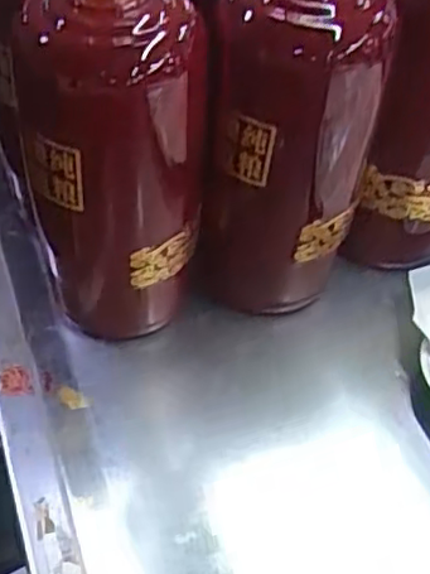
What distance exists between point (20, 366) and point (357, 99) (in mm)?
208

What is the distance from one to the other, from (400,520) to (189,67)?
0.222 meters

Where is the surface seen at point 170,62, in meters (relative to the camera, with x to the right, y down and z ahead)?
(-0.019, -0.092, 0.335)

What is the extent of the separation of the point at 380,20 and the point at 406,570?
0.238 metres

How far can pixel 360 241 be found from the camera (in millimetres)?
466

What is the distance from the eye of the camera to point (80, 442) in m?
0.376

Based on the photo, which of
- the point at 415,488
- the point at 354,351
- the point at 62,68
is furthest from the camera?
the point at 354,351

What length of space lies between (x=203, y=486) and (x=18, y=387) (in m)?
0.107

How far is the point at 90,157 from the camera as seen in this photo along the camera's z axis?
0.373 metres

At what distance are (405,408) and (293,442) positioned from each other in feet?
0.204

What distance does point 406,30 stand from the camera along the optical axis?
40.8cm

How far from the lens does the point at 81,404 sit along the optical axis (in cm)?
39.3

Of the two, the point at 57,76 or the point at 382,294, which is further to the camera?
the point at 382,294

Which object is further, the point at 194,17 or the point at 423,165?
the point at 423,165

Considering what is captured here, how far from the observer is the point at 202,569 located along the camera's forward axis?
13.11 inches

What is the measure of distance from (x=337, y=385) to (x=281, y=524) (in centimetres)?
9.1

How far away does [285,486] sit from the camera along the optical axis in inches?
14.46

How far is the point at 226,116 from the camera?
1.193 feet

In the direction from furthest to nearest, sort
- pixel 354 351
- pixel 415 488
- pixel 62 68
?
pixel 354 351
pixel 415 488
pixel 62 68

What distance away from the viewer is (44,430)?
0.378 meters

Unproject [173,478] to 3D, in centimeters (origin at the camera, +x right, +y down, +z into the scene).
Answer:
(-1.9, 9.0, 36.5)

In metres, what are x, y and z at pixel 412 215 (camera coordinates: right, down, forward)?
(0.109, -0.039, 0.447)

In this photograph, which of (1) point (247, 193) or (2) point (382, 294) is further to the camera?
(2) point (382, 294)
